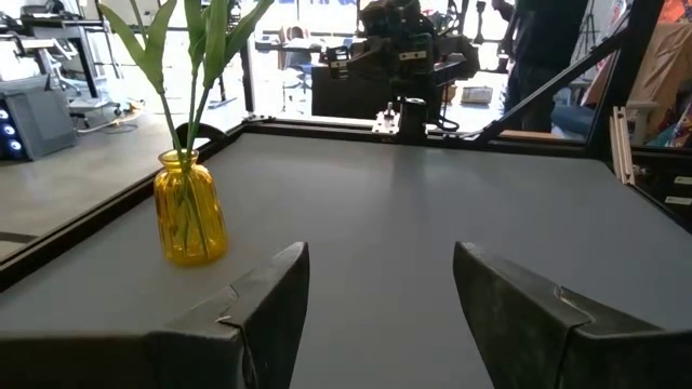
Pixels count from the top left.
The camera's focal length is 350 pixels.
From the current fingertip position, the long leaf at (217,23) is reached by moving 11.3 cm left, 9.1 cm up and 20.4 cm forward.
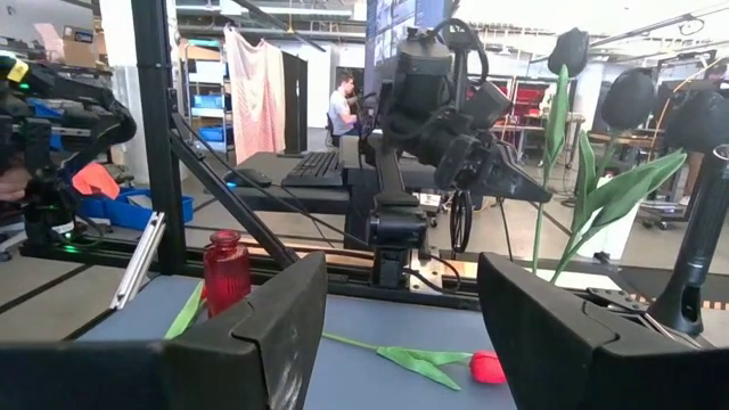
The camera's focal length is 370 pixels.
From the current fingertip position, the flower at (486,371) is reached by moving 12.0 cm right, 26.2 cm down and 22.4 cm forward.
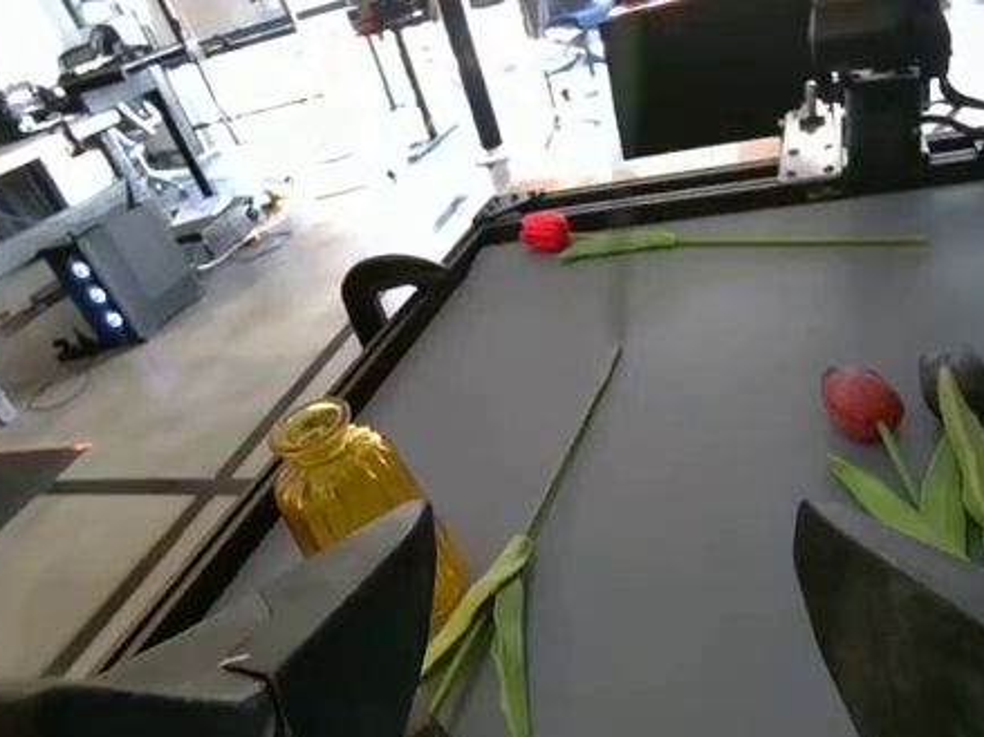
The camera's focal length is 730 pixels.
From the current fingertip position, the broad green leaf at (507,608) is reached by moving 2.9 cm left, 14.0 cm down and 18.0 cm forward.
